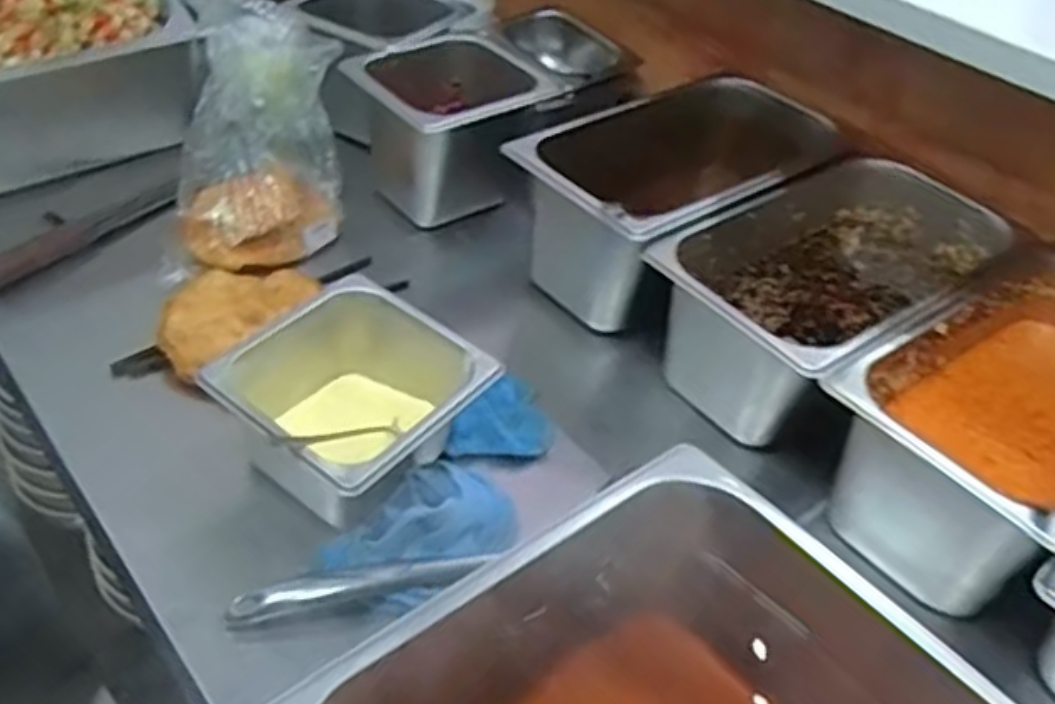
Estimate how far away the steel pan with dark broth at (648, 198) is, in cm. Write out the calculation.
Opposite edges: (533, 286), (775, 92)
Real size ≈ 31.5 cm
Size in pixels = √((775 - 533)² + (286 - 92)²) = 310 px
Focal length ≈ 960 px
Distance from the camera = focal length · real size / size in pixels = 960 · 31.5 / 310 = 97.5 cm
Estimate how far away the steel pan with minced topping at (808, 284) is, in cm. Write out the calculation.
Opposite edges: (671, 390), (932, 178)
Real size ≈ 30.1 cm
Size in pixels = √((932 - 671)² + (390 - 178)²) = 336 px
Distance from the camera = focal length · real size / size in pixels = 960 · 30.1 / 336 = 86.0 cm
